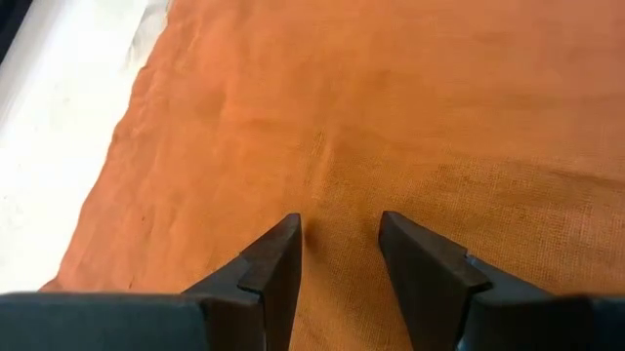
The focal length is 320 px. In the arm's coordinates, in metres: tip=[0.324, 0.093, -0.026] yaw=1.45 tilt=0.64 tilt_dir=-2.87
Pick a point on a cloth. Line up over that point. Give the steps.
Cloth: pixel (337, 110)
Where the gripper would land: (344, 233)
Offset right in the image ~ -0.002 m
Offset up in the image ~ 0.048 m
Image right, in the arm's axes = (cos(yaw), sin(yaw)) = (cos(1.45), sin(1.45)) = (0.121, 0.993)
Image up, in the arm's axes = (-sin(yaw), cos(yaw)) = (-0.993, 0.121)
Move = offset right * image right + offset up * image up = -0.002 * (0.121, 0.993) + 0.048 * (-0.993, 0.121) = (-0.048, 0.004) m
Goal = tip + move = (0.324, 0.093) + (-0.048, 0.004) = (0.276, 0.097) m
Distance to move = sqrt((-0.048)**2 + 0.004**2) = 0.048 m
Lined up before the move (within 0.02 m)? 0.048 >= 0.02, so no
